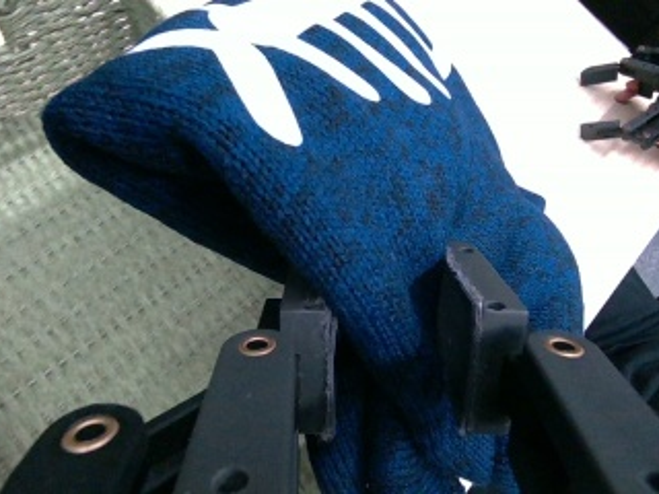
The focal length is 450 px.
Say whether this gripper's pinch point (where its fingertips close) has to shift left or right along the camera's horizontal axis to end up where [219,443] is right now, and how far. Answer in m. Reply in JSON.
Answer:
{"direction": "left", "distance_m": 0.026}

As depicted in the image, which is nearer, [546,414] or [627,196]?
[546,414]

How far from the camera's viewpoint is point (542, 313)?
130 mm

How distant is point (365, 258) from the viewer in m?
0.08

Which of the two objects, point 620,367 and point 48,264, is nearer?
point 48,264

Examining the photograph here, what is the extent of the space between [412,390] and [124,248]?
32.7 centimetres

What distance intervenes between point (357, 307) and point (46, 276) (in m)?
0.34

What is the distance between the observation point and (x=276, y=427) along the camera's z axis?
55mm

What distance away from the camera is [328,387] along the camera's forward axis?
0.08 m

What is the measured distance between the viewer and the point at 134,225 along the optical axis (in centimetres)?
36.6

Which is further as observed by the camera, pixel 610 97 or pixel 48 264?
pixel 610 97

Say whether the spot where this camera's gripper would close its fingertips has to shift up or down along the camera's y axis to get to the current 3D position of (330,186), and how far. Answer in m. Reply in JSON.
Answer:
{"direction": "up", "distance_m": 0.019}

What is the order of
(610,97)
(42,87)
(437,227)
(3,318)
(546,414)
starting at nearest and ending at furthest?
(546,414) < (437,227) < (3,318) < (42,87) < (610,97)

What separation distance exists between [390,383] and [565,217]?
1.534 feet

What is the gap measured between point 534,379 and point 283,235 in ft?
0.15

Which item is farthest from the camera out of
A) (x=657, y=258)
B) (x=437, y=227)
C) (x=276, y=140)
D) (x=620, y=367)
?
(x=657, y=258)

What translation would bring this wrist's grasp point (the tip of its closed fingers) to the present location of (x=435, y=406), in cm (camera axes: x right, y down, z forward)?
(0.8, 2.4, -2.5)

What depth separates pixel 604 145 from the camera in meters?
0.53

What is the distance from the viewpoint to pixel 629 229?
1.623ft

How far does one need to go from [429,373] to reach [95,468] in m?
0.06

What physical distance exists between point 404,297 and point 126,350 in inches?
12.10

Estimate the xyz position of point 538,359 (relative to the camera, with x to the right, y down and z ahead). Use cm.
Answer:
(3.2, 1.7, 6.8)

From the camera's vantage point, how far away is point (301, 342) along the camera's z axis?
79mm

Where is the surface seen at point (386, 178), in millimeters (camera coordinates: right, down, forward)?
(12, -15, 97)

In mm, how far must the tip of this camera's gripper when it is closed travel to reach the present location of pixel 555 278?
63

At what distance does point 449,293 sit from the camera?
0.09m

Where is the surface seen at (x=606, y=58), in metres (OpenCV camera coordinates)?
(0.368, -0.250, 0.576)
